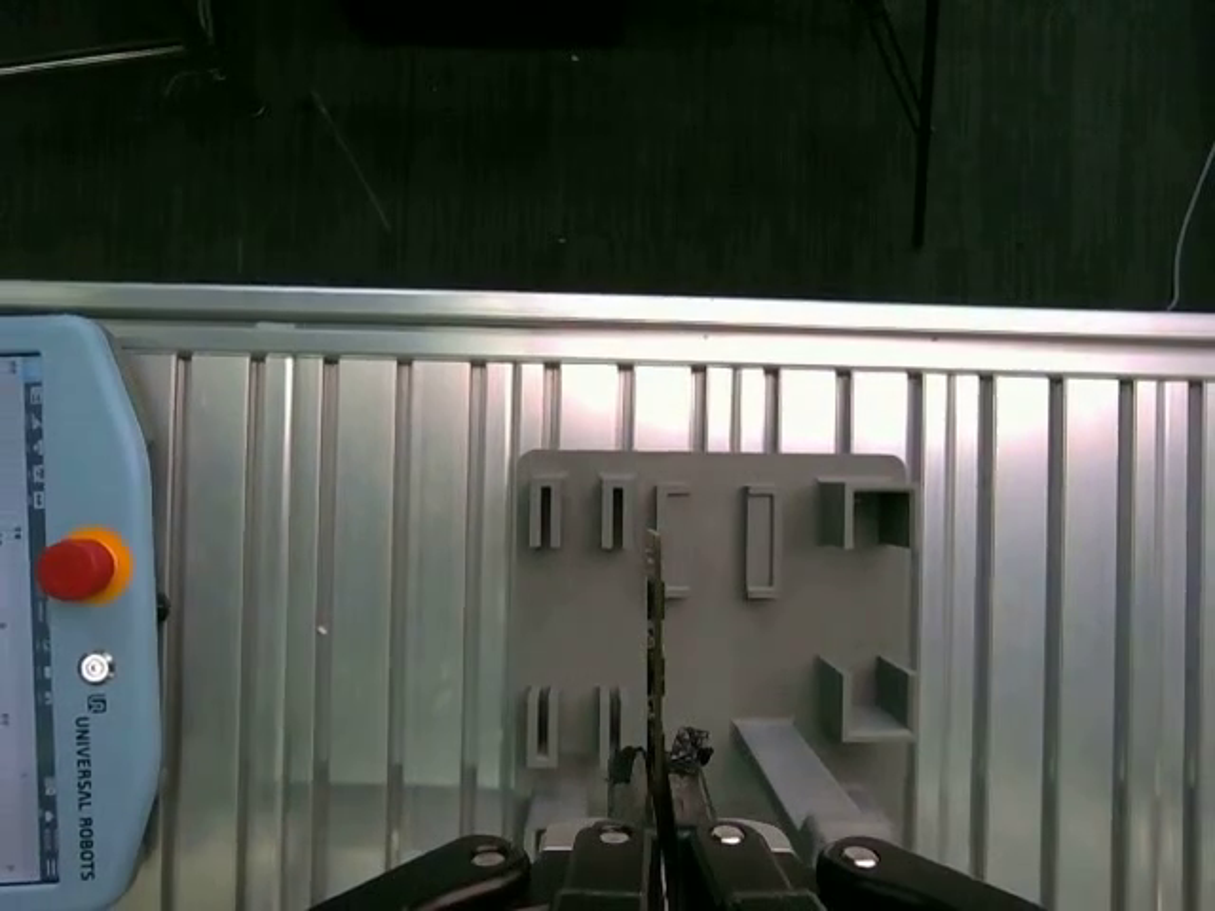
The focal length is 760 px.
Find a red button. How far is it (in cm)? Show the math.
Location: (78, 564)
Opposite edges: (75, 539), (75, 600)
Size in the image = 600 - 539 = 61 px
Real size: about 2.8 cm
Distance from the camera = focal length * real size / size in the image = 760 * 2.8 / 61 = 34.9 cm
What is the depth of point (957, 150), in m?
1.22
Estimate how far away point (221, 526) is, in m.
0.40
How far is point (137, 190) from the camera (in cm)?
119.2
